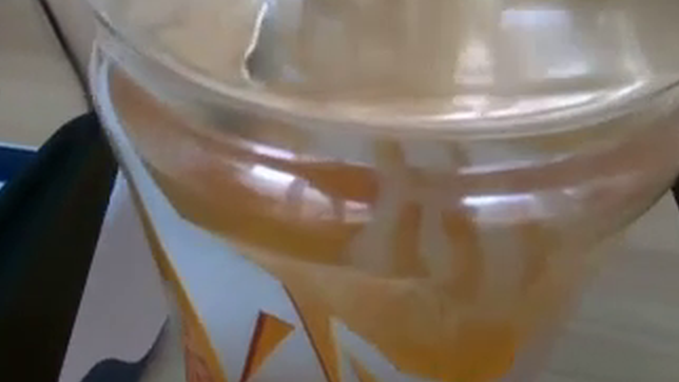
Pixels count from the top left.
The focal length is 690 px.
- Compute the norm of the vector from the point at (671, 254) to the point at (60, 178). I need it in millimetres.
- Best guess: 248 millimetres.
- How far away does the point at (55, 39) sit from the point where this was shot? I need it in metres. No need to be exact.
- 0.40 metres or so.
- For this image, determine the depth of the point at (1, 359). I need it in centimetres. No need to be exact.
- 8 centimetres.
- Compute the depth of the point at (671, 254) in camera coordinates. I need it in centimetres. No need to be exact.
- Roughly 28 centimetres.
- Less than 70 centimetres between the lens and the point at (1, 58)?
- Yes.
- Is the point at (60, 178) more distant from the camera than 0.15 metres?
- No.
